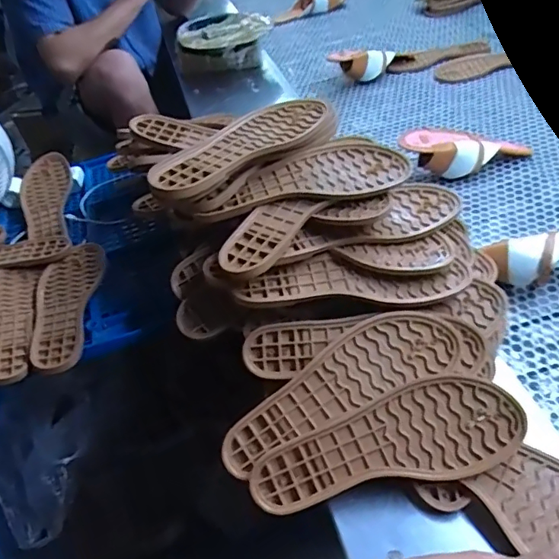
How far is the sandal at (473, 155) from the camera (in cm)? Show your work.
Edge pixels: (403, 134), (529, 156)
Actual size ≈ 20.9 cm
Apparent size = √((529 - 403)² + (156 - 134)²) = 128 px
Focal length ≈ 510 px
Depth = focal length × actual size / apparent size = 510 × 20.9 / 128 = 83.3 cm
